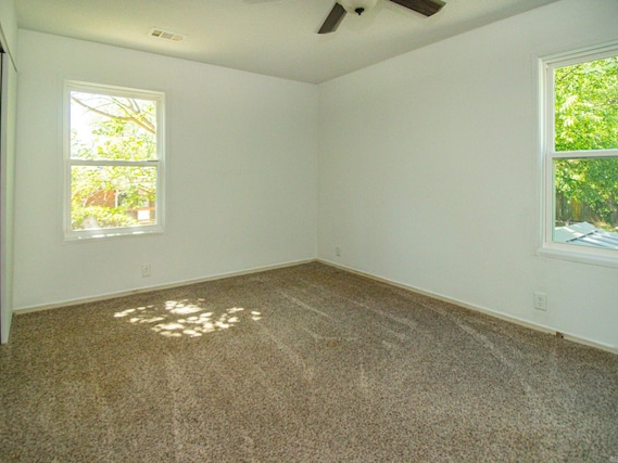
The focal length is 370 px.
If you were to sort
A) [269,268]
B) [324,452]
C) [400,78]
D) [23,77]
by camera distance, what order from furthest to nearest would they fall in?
[269,268], [400,78], [23,77], [324,452]

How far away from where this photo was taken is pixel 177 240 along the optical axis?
13.6ft

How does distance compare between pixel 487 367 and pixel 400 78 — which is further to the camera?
pixel 400 78

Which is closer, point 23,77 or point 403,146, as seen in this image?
point 23,77

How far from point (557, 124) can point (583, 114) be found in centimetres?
17

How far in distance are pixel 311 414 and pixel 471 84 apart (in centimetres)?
308

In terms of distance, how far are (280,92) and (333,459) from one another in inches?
172

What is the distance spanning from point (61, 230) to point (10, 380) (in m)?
1.66

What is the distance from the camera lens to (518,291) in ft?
10.4

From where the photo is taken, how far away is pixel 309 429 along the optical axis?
180cm

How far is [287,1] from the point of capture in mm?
2752

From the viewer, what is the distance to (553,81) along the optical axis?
9.68ft

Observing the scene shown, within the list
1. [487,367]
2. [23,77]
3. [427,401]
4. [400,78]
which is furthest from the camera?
[400,78]

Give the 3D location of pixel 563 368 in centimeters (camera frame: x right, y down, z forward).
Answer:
(162, 88, 244)

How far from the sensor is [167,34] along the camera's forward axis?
334 cm

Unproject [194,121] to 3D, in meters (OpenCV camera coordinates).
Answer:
(-1.30, -1.25, 4.19)

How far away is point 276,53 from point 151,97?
1.41m

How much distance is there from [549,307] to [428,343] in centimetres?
105

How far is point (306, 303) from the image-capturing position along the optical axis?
3.68 m

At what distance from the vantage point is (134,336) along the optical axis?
9.28 feet

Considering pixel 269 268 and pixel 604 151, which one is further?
pixel 269 268

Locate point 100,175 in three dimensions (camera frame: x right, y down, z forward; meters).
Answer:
(-2.10, -0.57, 3.68)

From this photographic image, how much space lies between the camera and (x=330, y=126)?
5087 millimetres
